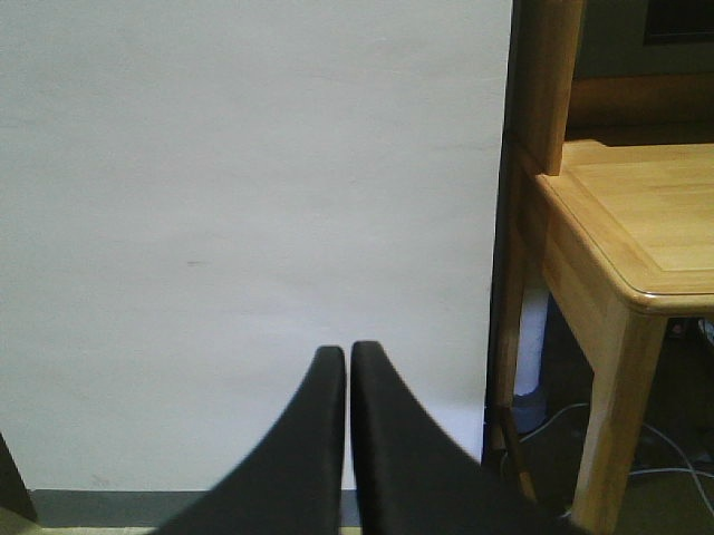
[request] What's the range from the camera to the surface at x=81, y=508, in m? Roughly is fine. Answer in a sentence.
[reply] Along the camera's viewing axis, the surface at x=81, y=508 is 1.13 meters out.
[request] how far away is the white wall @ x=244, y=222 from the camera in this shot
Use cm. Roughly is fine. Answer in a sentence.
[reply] The camera sees the white wall @ x=244, y=222 at a depth of 80 centimeters.
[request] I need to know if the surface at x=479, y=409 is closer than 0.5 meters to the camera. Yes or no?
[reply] No
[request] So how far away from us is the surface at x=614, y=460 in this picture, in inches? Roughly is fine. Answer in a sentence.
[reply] Relative to the camera, the surface at x=614, y=460 sits at a depth of 25 inches.
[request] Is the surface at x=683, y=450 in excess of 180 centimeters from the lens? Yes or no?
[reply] No
